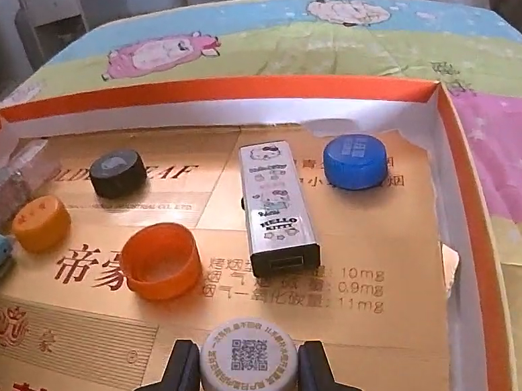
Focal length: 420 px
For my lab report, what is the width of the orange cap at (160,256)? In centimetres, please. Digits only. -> 3
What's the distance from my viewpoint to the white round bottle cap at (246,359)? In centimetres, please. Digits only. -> 12
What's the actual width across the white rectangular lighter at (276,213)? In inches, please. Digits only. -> 1
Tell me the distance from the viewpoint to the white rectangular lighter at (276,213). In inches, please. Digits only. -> 6
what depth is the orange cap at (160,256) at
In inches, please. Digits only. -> 6
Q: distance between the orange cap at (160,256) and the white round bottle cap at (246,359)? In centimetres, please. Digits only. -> 6
